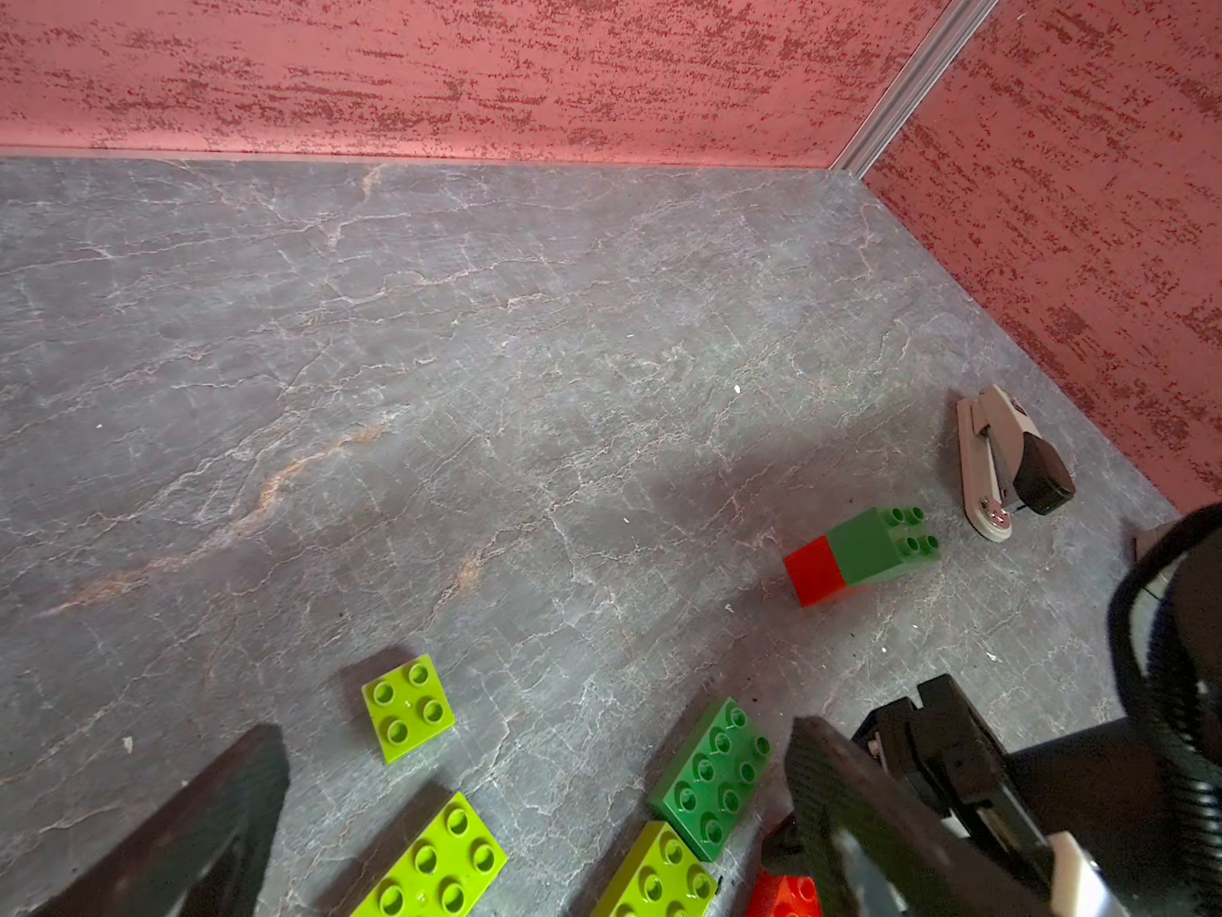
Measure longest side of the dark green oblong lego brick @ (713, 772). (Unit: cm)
6.3 cm
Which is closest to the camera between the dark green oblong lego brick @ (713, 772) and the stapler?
the dark green oblong lego brick
